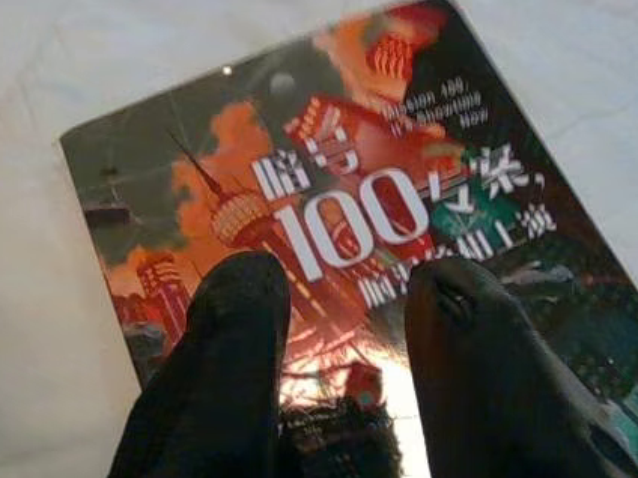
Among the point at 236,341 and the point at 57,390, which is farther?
the point at 57,390

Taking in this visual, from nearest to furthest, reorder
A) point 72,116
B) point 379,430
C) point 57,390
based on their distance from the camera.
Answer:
point 379,430
point 57,390
point 72,116

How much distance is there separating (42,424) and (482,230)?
11.8 centimetres

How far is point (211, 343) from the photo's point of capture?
0.07 meters

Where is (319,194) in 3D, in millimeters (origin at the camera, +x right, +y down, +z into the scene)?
(0, -11, 153)

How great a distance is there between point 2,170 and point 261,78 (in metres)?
0.09

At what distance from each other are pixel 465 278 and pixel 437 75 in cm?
10.1

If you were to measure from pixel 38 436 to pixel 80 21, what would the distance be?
143 mm

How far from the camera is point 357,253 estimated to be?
0.479 ft

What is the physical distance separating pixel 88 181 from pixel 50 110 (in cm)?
4.8

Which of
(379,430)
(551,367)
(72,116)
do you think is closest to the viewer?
(551,367)

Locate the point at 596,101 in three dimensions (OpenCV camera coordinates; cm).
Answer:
(9.5, -4.7, 21.2)

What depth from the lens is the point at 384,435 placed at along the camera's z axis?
125mm

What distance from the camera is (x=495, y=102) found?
16.8cm

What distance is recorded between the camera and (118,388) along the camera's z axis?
151mm

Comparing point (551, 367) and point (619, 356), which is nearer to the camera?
point (551, 367)

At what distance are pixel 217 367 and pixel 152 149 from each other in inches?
4.18

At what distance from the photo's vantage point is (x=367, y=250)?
0.15m

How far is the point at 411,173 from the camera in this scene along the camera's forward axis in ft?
0.51

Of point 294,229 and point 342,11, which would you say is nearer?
point 294,229

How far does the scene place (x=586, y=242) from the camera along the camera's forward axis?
15.2cm

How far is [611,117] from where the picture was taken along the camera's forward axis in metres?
0.21

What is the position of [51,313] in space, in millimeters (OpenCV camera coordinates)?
(-71, 20, 160)
